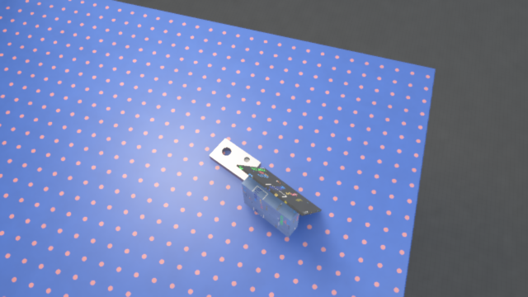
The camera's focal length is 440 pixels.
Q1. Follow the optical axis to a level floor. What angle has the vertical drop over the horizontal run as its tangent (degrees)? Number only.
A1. 62

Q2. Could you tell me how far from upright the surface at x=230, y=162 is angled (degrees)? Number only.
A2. 90

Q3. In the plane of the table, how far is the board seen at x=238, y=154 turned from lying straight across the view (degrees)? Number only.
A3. 38

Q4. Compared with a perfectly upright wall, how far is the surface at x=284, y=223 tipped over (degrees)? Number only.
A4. 0

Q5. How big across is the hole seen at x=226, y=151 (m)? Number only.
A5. 0.023

